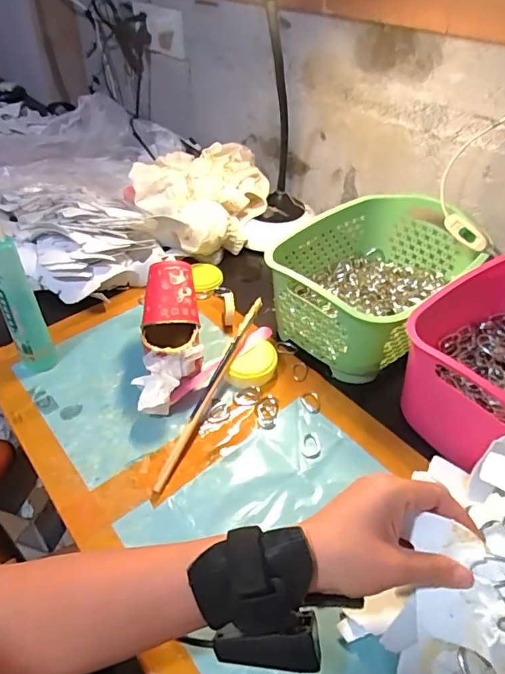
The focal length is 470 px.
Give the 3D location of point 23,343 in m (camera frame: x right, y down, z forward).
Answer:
(-0.275, 0.007, 0.550)

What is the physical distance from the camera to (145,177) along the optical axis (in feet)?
2.333

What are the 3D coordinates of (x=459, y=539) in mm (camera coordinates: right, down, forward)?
(142, 139, 345)

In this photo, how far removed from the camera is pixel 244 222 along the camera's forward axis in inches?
31.22

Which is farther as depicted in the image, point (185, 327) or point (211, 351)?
point (211, 351)

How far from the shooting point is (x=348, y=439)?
53.0 centimetres

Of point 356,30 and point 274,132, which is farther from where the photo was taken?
point 274,132

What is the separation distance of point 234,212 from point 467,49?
0.384m

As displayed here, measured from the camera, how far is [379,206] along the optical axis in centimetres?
67.8

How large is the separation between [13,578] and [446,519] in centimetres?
29.6

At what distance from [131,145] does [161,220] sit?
0.347 metres

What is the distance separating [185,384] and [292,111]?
507 mm

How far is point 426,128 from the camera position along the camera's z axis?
0.624 metres

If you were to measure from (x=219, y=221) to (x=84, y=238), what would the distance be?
8.05 inches

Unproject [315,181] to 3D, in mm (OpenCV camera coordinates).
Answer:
(110, -274, 829)

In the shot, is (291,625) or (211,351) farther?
(211,351)

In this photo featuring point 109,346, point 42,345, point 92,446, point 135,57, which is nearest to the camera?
point 92,446

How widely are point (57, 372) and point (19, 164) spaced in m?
0.395

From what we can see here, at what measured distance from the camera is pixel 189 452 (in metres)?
0.507

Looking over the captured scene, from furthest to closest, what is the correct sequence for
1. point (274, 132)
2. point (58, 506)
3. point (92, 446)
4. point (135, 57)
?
point (135, 57) → point (274, 132) → point (92, 446) → point (58, 506)

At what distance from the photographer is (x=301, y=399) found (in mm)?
565

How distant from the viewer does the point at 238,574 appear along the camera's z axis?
0.998ft

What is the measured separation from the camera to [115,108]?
2.909ft
